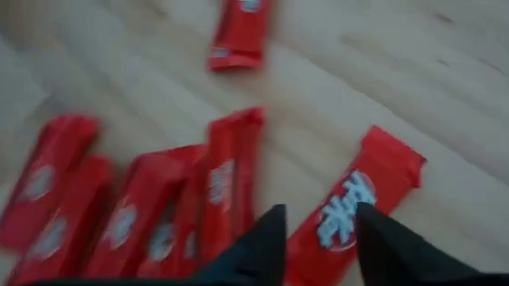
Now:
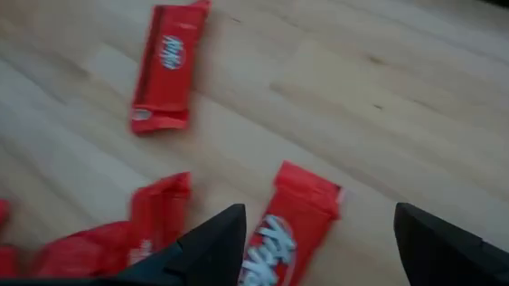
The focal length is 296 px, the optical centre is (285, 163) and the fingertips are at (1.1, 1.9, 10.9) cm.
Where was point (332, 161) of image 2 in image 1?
[397, 112]
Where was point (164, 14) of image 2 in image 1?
out of view
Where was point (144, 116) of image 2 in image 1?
[222, 53]
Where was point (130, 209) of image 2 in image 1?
[207, 136]
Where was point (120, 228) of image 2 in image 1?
[198, 150]
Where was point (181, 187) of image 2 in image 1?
[254, 120]
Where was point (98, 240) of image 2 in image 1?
[179, 158]
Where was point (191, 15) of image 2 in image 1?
out of view
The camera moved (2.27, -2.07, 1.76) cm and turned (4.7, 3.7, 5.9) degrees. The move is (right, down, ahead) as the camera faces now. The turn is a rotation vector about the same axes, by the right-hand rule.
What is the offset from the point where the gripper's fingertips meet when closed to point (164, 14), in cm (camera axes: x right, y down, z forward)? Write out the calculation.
In image 1: out of view, so can't triangulate
Estimated depth ~ 17.9 cm
Right of the camera = (x - centre x) * depth / focal length = (164 - 285) * 17.9 / 296 = -7.3 cm
Down from the camera = (y - centre y) * depth / focal length = (14 - 163) * 17.9 / 296 = -9.0 cm
From the fingertips = (right, down, depth) - fingertips = (-7.3, -9.0, 17.9) - (1.1, 1.9, 10.9) = (-8.4, -10.9, 7.0) cm
Between the fingers? no
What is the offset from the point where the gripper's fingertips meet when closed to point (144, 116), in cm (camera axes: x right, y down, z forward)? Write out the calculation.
In image 1: (222, 53)
Lens distortion: small
Corrected for the turn = (222, 53) rotated by (-4.7, -3.7, -5.9) degrees = (194, 86)
Disparity in x = 194 - 144 = 50 px
Pixels from centre = 194 - 285 = -91 px
Depth = (focal length * move right - pixels from centre * move ahead) / disparity = (296 * 2.27 - (-91) * 1.76) / 50 = (671.92 - (-160.16)) / 50 = 832.08 / 50 = 16.6 cm
Right of the camera = (x - centre x) * depth / focal length = (144 - 285) * 16.6 / 296 = -7.9 cm
Down from the camera = (y - centre y) * depth / focal length = (116 - 163) * 16.6 / 296 = -2.6 cm
From the fingertips = (right, down, depth) - fingertips = (-7.9, -2.6, 16.6) - (1.1, 1.9, 10.9) = (-9.0, -4.5, 5.7) cm
Between the fingers? no
